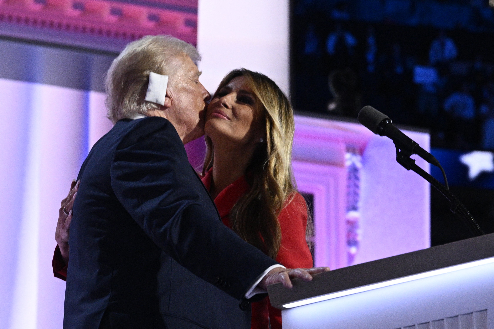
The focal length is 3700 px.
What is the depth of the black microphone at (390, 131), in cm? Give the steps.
Edges: (359, 110), (439, 164)
Actual size across the line of sight: about 18.9 cm
Size in the image = sqrt((439 - 359)^2 + (164 - 110)^2) = 97 px
Distance from the camera = focal length * actual size / size in the image = 3700 * 18.9 / 97 = 720.9 cm
